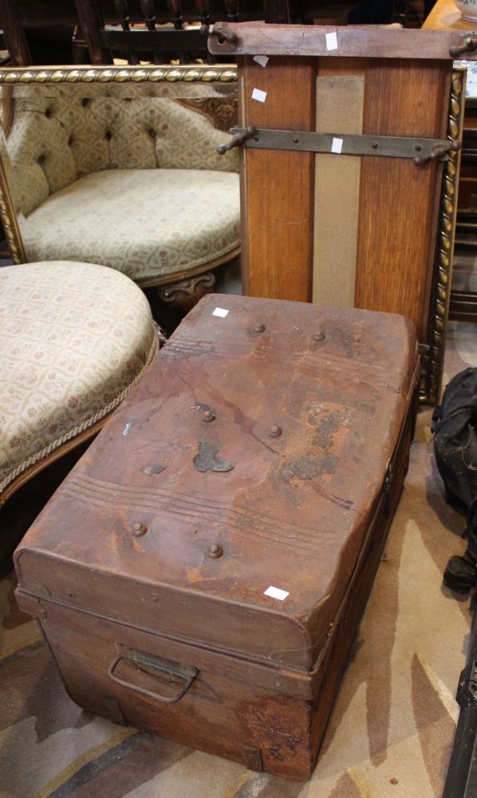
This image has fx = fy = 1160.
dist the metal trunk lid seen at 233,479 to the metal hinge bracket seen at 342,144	0.73 metres
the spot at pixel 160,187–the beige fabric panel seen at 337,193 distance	0.54 metres
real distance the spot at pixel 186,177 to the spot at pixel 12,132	0.39 metres
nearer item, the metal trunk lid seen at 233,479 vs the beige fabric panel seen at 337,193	The metal trunk lid
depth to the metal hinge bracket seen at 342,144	2.16 metres
